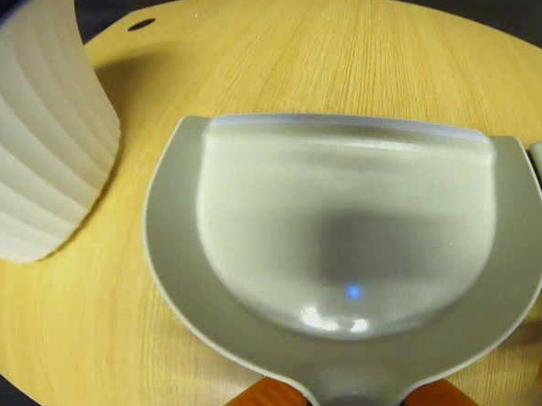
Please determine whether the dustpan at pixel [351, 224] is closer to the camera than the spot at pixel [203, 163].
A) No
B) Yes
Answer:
B
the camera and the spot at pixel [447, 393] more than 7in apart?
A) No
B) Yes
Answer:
A
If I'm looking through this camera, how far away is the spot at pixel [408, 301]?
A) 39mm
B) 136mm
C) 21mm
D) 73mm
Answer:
B
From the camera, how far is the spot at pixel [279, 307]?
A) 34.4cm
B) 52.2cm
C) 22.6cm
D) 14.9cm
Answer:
D
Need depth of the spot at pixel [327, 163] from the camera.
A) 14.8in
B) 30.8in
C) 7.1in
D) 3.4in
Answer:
C
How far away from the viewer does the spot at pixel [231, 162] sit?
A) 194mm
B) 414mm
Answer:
A
